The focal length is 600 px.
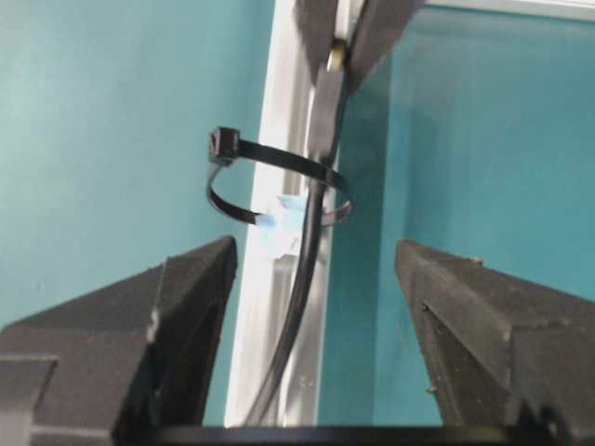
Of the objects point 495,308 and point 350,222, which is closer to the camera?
point 495,308

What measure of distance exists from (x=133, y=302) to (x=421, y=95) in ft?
0.641

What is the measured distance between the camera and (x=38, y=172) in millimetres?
241

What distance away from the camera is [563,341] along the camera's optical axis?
7.8 centimetres

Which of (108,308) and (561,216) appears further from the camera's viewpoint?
(561,216)

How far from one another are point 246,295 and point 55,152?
0.327 ft

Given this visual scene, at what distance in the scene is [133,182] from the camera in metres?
0.241

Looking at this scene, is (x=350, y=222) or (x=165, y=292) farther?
(x=350, y=222)

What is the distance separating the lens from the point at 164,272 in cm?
10.6

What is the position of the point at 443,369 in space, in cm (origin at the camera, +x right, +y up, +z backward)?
(3.0, -2.8, -12.1)

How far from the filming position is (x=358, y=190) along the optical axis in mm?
241

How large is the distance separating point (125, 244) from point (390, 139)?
0.376ft

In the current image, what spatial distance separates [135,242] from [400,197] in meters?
0.105

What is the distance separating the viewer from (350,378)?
21.7 cm

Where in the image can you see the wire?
[303,270]

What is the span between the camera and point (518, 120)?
253 millimetres

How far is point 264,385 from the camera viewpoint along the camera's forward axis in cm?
20.0

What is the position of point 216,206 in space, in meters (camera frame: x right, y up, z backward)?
(-0.023, 0.007, -0.176)
